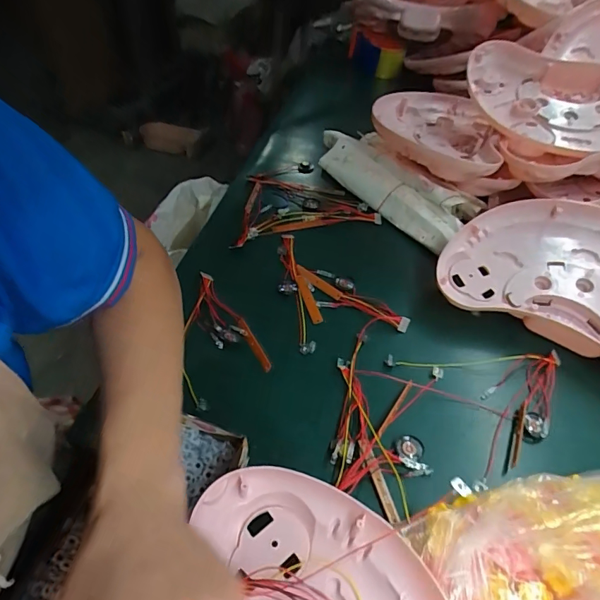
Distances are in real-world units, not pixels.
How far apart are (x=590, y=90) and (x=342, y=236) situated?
1.727 ft

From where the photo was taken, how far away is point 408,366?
49.5 cm

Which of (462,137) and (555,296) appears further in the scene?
(462,137)

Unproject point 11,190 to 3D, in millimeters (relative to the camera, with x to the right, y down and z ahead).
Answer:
(-156, -59, 229)

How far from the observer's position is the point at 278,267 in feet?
1.943

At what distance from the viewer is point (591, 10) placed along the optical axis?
746mm

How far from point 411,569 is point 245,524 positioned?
12.8 centimetres

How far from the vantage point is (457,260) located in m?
0.582

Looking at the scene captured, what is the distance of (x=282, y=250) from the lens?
0.607 m

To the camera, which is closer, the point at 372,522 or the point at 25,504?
the point at 25,504

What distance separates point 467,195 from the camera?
2.127 feet

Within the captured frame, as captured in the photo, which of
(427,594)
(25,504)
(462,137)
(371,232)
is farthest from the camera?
(462,137)

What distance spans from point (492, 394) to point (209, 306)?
0.350 meters

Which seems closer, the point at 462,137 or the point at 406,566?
the point at 406,566

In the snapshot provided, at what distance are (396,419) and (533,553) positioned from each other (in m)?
0.156

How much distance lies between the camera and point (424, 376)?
491 millimetres

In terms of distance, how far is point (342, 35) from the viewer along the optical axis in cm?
115.4

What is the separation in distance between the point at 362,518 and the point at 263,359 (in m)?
0.207

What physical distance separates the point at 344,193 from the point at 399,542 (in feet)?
1.779

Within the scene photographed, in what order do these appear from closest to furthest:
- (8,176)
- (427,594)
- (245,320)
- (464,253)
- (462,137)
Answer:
(8,176), (427,594), (245,320), (464,253), (462,137)

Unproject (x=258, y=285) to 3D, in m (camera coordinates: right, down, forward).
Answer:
(-0.055, -0.019, 0.569)

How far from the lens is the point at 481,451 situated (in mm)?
424

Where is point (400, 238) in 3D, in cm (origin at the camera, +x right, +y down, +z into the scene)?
(15.2, -9.4, 64.1)
